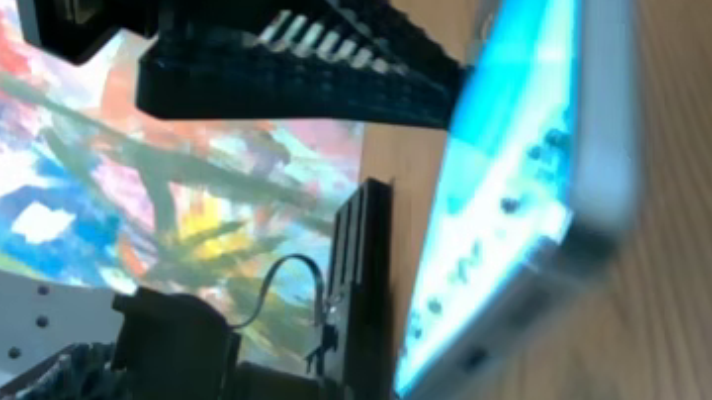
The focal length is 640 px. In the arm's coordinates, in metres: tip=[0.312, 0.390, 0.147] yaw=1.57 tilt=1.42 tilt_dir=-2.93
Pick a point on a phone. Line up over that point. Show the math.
Phone: pixel (536, 200)
Where the gripper would land: (415, 379)
Offset right in the image ≈ 0.038 m
Offset up in the image ≈ 0.001 m
Image right, in the arm's axes = (cos(yaw), sin(yaw)) = (cos(1.57), sin(1.57)) = (0.001, 1.000)
Image up, in the arm's axes = (-sin(yaw), cos(yaw)) = (-1.000, 0.001)
Move = offset right × image right + offset up × image up = 0.038 × (0.001, 1.000) + 0.001 × (-1.000, 0.001) = (-0.001, 0.038) m
Goal = tip + move = (0.312, 0.390) + (-0.001, 0.038) = (0.311, 0.428) m
Distance to move = √((-0.001)² + 0.038²) = 0.038 m
Already lined up (within 0.02 m)? 0.038 ≥ 0.02, so no
